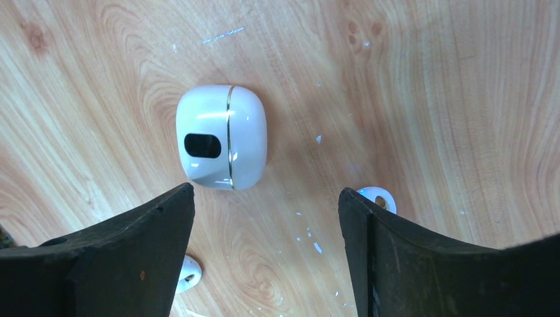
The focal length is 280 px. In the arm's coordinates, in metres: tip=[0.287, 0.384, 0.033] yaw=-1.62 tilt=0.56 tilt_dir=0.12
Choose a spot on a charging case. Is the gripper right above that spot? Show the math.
Charging case: pixel (220, 120)
Spot straight below the gripper: (269, 179)
Gap right in the image ≈ -0.019 m
Gap up in the image ≈ 0.039 m
Image right, in the arm's axes = (cos(yaw), sin(yaw)) = (cos(-1.62), sin(-1.62)) = (-0.049, -0.999)
Image up, in the arm's axes = (-sin(yaw), cos(yaw)) = (0.999, -0.049)
Move = gap right · image right + gap up · image up = -0.019 · (-0.049, -0.999) + 0.039 · (0.999, -0.049) = (0.040, 0.017) m
Goal = tip + move = (0.287, 0.384) + (0.040, 0.017) = (0.327, 0.401) m
Length of the move = √(0.040² + 0.017²) = 0.043 m
Lined up (within 0.02 m)? 0.043 ≥ 0.02, so no
